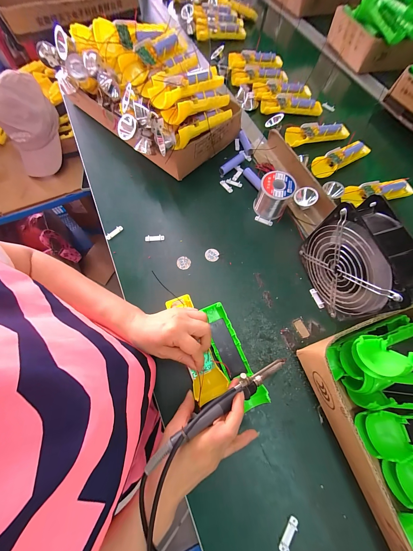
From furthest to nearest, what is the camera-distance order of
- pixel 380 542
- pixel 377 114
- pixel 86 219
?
pixel 86 219 → pixel 377 114 → pixel 380 542

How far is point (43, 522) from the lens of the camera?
5.13 inches

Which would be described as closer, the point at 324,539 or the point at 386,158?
the point at 324,539

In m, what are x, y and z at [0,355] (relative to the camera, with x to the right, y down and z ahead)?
(-0.130, 0.050, 0.132)

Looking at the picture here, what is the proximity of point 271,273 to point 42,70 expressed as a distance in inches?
40.03

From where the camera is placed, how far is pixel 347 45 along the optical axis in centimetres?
64.5

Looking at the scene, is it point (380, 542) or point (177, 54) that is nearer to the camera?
point (380, 542)

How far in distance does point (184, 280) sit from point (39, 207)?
2.068ft

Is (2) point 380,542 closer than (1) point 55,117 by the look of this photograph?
Yes

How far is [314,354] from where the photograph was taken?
0.280 meters

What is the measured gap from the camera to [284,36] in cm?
87.4

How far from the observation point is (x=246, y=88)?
58.9 centimetres

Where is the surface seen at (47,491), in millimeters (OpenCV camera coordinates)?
(-99, 134, 130)

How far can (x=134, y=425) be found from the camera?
21.1 cm

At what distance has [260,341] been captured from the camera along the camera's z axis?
0.350 m

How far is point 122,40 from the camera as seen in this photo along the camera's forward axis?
420 millimetres

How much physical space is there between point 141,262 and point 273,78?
0.652 m

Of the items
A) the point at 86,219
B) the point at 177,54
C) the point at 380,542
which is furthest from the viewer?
the point at 86,219

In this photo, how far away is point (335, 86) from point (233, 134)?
0.537 metres

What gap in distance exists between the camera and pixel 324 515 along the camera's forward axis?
0.890 ft

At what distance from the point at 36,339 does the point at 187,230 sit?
32.1 centimetres

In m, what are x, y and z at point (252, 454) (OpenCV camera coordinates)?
(0.065, 0.252, 0.294)

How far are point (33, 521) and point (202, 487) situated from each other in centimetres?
22.4
